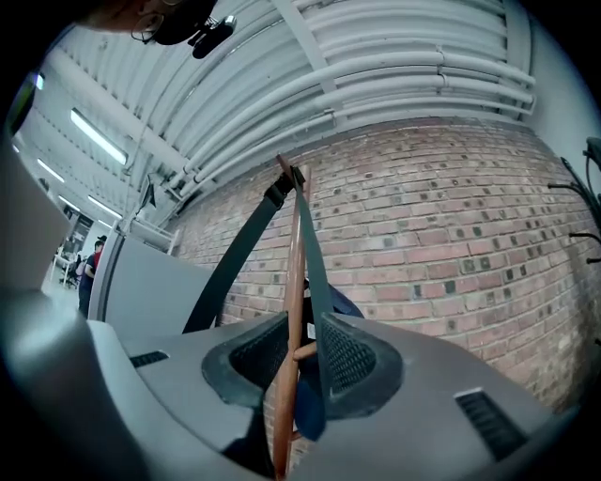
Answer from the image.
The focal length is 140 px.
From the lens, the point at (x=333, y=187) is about 0.68 m away.
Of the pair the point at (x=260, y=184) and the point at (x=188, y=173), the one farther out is the point at (x=188, y=173).
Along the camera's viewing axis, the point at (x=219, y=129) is 1.15 m out.
